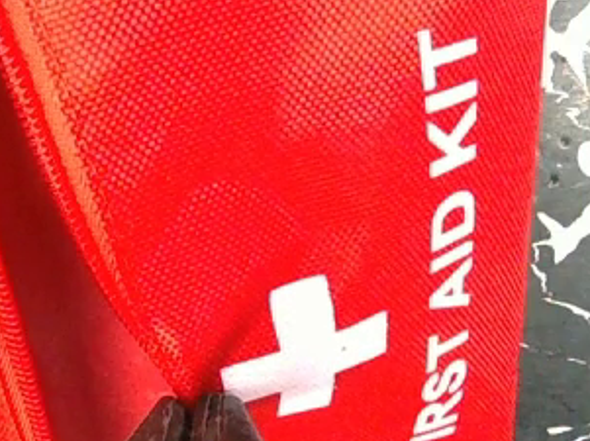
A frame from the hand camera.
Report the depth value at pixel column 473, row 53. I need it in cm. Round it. Around 14 cm.
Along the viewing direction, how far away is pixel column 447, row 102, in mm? It's 143 mm away.
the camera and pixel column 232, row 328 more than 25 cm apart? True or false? False
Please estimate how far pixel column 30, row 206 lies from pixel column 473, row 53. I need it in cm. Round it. They're about 8 cm apart.
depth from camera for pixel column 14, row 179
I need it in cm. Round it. Close to 12 cm.
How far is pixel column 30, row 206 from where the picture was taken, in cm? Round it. 13 cm or so.
